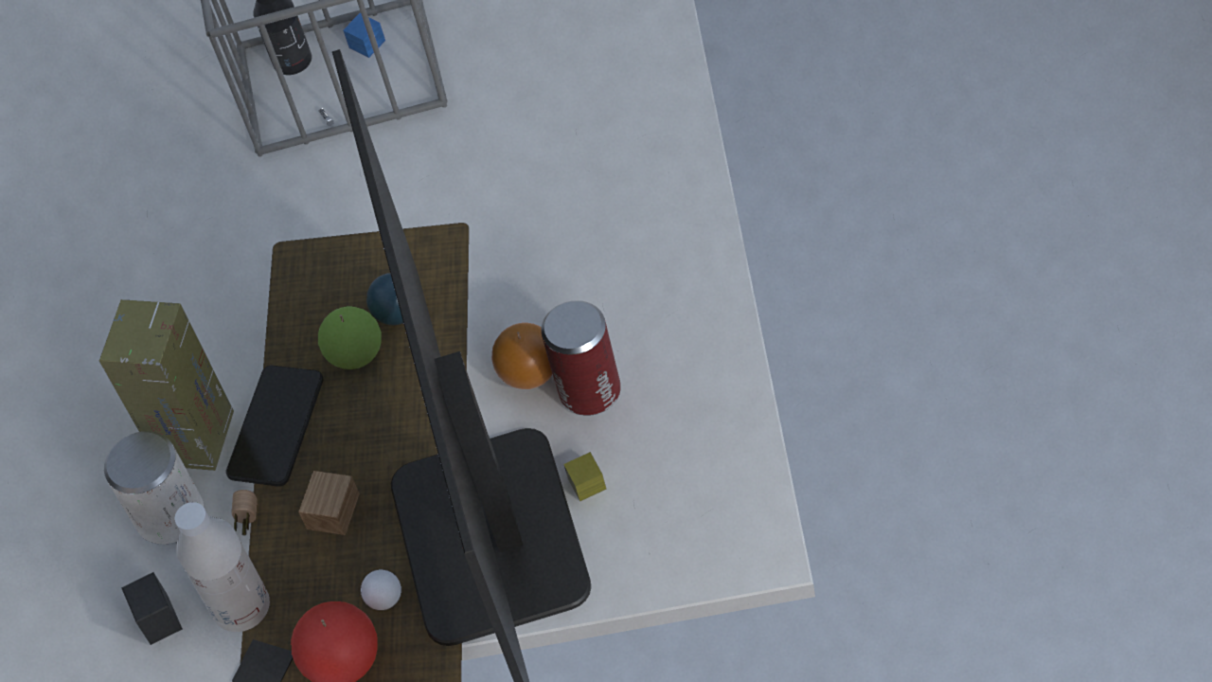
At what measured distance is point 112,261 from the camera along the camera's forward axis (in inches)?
103.76

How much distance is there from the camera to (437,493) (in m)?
2.383

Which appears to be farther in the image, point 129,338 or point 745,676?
point 745,676

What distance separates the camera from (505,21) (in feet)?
9.062

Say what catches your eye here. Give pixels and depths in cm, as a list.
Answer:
- ball (381,589): 229.6 cm
- can (150,484): 232.0 cm

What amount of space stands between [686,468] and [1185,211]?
144.9 cm

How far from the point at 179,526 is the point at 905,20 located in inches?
78.40

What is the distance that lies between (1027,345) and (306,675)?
1532 millimetres

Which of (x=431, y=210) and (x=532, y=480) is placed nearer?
(x=532, y=480)

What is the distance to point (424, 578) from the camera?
2.328m

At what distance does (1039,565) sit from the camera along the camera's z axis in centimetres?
322.7

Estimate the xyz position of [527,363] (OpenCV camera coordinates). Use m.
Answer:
(-0.081, 0.023, 2.406)

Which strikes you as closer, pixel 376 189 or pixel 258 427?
pixel 376 189

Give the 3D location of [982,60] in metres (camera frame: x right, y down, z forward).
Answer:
(0.609, -0.454, 3.762)

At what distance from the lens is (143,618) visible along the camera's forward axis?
90.62 inches

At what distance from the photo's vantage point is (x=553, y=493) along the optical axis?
7.754 feet

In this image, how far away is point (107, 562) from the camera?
240.5 cm

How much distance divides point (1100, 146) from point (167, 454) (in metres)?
1.820
